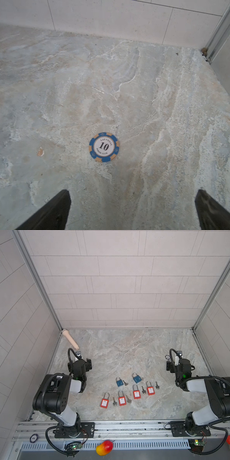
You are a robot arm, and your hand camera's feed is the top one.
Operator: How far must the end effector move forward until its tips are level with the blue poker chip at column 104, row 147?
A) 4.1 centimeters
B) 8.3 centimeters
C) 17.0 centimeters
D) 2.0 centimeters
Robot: B
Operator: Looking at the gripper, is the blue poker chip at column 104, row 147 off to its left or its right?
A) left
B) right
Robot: A
